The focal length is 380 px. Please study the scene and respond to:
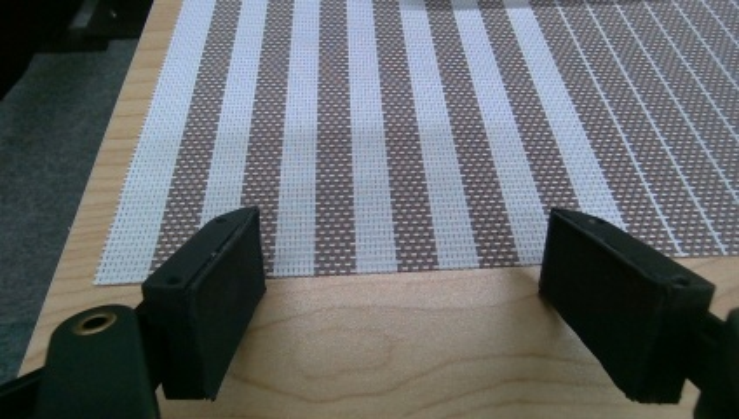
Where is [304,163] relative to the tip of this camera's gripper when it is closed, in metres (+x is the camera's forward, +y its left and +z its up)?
(0.007, 0.030, 0.022)

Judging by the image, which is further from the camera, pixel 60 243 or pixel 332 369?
pixel 60 243

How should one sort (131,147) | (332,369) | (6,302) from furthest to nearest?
(6,302), (131,147), (332,369)

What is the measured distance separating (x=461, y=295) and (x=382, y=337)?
2.3 cm

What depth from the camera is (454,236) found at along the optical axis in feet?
0.35

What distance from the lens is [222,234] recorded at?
76 mm

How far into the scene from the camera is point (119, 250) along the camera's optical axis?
0.11m

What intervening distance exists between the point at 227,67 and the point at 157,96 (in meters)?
0.03

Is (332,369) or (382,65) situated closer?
(332,369)

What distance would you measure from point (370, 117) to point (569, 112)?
69 millimetres

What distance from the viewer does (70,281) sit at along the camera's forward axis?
102 millimetres

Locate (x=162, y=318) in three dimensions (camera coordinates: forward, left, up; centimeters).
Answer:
(6.1, 3.3, -1.7)

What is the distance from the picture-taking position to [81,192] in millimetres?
875

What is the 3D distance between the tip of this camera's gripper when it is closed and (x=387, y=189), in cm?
1.4

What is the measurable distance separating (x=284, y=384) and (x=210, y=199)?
58 millimetres

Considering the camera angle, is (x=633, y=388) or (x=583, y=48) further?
(x=583, y=48)

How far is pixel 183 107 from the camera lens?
13.3cm

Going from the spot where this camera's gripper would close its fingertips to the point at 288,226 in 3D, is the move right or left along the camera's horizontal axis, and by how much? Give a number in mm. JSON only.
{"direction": "left", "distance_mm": 33}

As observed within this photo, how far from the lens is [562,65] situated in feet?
0.47

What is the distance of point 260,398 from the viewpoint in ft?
0.29

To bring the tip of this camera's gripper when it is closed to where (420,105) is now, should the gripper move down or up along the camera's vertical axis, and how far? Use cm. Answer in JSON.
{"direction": "up", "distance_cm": 4.4}

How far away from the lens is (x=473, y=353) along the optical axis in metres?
0.09

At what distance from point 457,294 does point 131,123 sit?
121mm

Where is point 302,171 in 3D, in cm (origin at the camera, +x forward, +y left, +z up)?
(11.9, 2.1, 1.2)

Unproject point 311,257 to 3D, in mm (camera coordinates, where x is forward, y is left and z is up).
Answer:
(105, 16, -13)

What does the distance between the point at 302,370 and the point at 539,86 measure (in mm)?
124

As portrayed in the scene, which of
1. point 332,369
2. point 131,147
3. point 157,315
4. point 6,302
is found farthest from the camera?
point 6,302
